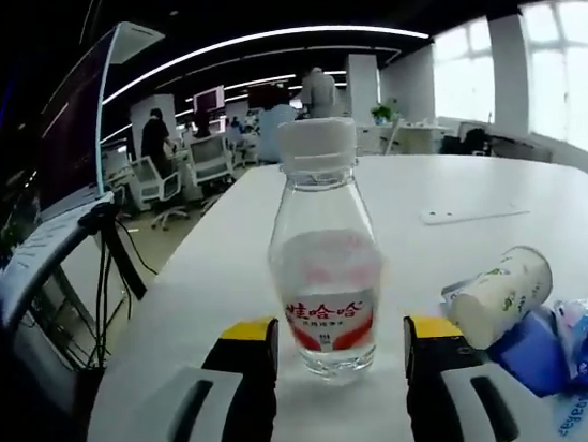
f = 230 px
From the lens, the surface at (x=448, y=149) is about 2.11 m away.
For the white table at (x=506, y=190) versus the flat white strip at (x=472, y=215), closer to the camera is the flat white strip.
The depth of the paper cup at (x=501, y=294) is 0.10 m.
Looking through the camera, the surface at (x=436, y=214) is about 0.36 m away.
